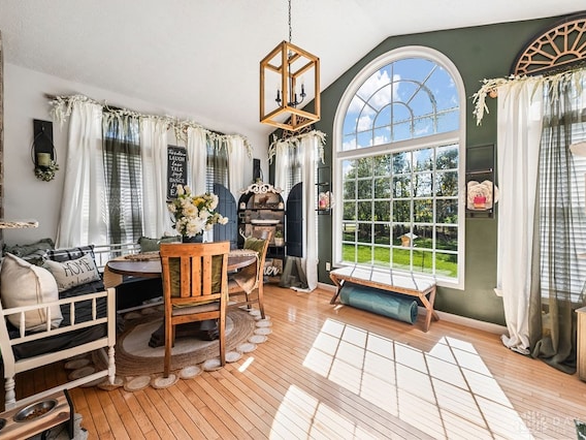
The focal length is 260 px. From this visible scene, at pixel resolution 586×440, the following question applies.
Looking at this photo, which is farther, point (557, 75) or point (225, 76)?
point (225, 76)

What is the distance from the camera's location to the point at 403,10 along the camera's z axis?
2.68 m

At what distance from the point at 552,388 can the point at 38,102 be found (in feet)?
17.8

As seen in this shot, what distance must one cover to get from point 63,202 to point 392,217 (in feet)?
12.9

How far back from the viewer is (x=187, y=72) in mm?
3364

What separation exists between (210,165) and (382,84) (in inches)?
112

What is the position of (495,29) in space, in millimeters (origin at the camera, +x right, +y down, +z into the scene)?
(2036, -1908, 2531)

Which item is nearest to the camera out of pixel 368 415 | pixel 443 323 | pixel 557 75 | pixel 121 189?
pixel 368 415

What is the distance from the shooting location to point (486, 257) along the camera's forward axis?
262cm

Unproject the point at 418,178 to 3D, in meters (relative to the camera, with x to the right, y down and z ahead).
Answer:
(1.56, -0.52, 3.19)

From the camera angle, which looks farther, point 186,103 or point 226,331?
point 186,103

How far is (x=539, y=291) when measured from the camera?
7.24 ft

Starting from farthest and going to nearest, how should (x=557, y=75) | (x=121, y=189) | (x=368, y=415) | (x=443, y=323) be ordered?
(x=121, y=189) → (x=443, y=323) → (x=557, y=75) → (x=368, y=415)

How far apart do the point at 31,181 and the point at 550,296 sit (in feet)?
17.2

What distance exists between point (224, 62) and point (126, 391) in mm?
3449

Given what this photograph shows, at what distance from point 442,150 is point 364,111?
1.29 metres

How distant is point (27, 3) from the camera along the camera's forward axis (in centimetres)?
238

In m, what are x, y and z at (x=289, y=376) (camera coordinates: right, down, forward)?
(-0.02, 1.19, 2.00)

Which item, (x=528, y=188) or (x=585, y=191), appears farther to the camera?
(x=528, y=188)

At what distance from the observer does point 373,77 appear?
3628 millimetres

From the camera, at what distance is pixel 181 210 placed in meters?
2.63

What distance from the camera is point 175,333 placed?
2.57m

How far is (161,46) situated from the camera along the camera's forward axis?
9.70 ft
